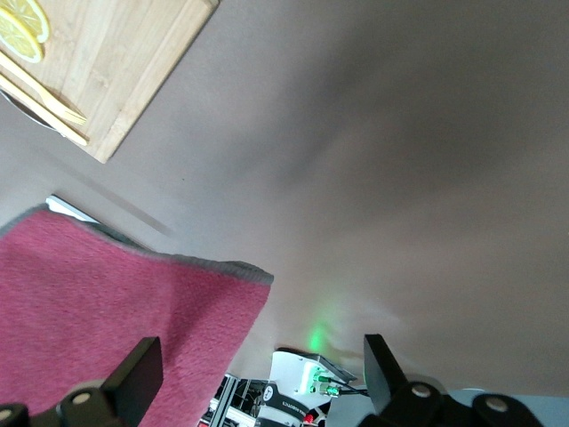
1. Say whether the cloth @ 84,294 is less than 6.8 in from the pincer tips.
yes
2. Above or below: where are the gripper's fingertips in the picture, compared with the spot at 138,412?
above
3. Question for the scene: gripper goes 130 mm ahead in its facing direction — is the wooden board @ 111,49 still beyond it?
yes
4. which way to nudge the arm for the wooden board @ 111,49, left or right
left
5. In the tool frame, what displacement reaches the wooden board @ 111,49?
left by 6.5 in; up by 8.1 in; forward by 8.1 in
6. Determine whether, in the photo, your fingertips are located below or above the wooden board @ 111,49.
below
